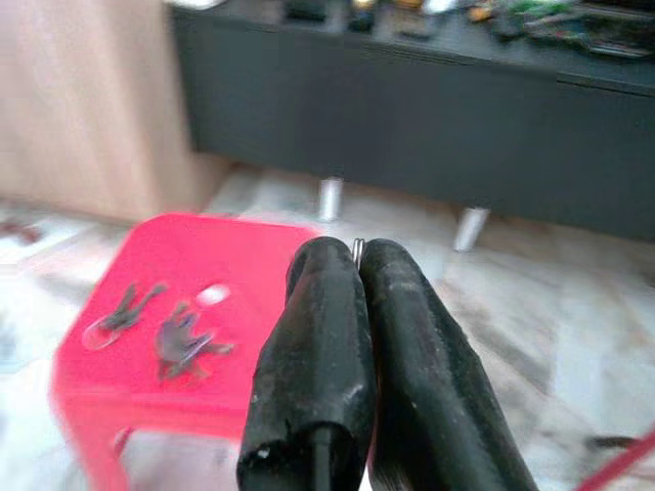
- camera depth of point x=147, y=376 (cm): 39
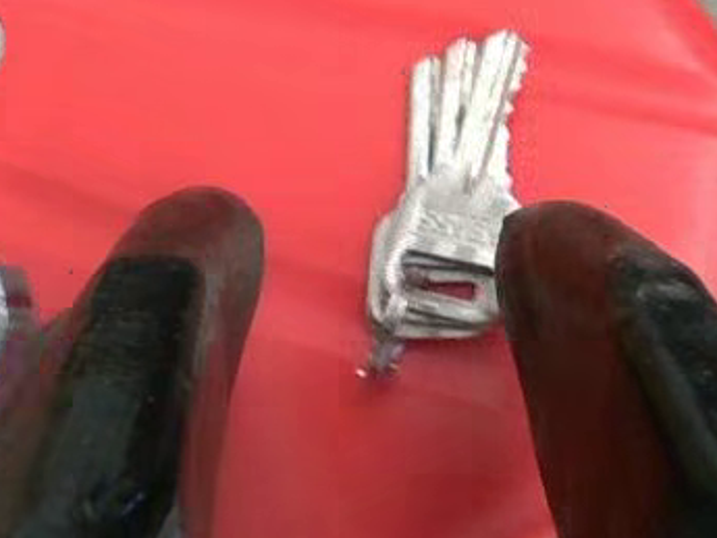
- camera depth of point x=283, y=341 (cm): 13
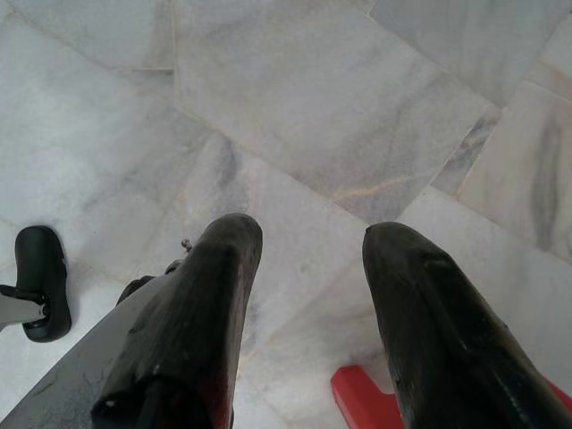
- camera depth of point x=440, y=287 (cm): 7
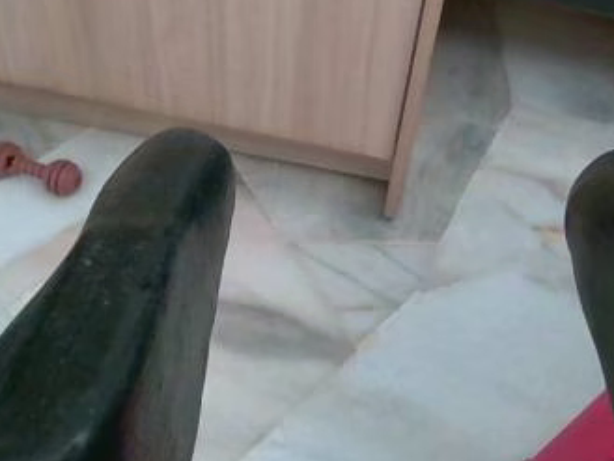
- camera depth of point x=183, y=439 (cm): 8
